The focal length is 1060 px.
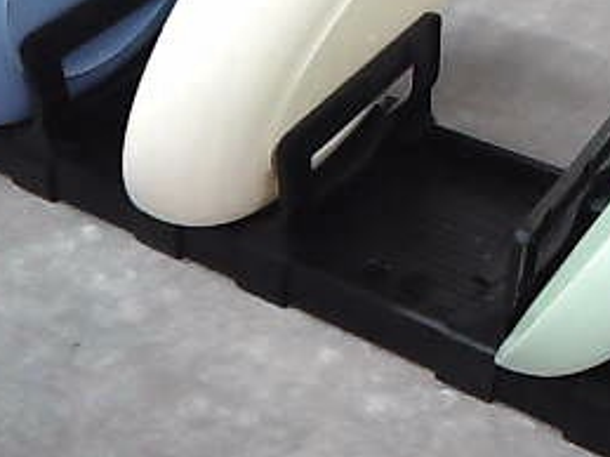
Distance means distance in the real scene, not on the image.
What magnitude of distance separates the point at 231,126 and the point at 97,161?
0.454ft

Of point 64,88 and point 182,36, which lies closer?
point 182,36

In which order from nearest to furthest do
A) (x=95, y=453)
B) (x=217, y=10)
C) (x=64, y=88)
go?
(x=217, y=10) < (x=95, y=453) < (x=64, y=88)

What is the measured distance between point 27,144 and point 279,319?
0.14 m

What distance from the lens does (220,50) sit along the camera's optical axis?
1.041 ft

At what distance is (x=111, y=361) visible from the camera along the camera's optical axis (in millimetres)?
403

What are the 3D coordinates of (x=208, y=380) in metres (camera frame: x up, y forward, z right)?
(-0.056, 0.394, -0.035)

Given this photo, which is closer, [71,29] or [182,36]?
[182,36]

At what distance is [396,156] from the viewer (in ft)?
1.53

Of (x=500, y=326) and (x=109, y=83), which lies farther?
(x=109, y=83)

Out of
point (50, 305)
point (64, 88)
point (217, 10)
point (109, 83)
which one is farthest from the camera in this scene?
point (109, 83)

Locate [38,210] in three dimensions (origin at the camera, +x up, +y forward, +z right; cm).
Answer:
(0.7, 47.4, -11.4)

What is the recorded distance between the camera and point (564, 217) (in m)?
0.36

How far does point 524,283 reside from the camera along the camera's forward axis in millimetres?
347

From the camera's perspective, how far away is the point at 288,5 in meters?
0.32

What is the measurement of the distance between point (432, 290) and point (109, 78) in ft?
0.61

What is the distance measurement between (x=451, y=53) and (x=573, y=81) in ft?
0.22

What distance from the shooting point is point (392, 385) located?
1.262 ft

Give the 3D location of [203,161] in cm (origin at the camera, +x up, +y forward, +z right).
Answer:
(2.2, 35.0, -3.2)

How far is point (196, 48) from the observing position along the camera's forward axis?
316 mm

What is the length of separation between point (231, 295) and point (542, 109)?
0.604ft

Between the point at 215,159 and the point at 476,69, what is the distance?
22.5 centimetres

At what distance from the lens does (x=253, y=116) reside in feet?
1.12
